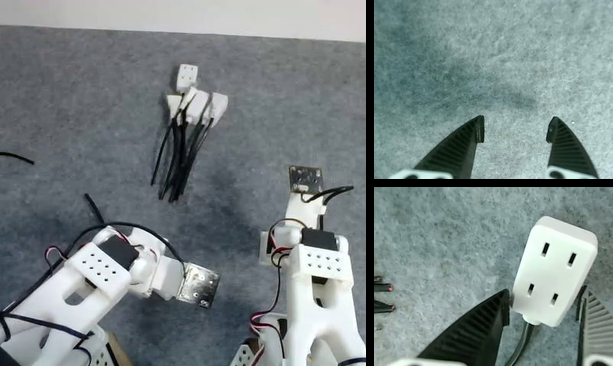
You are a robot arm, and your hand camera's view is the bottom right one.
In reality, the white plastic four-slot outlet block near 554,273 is 3 cm wide.
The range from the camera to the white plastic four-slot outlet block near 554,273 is 11 cm.
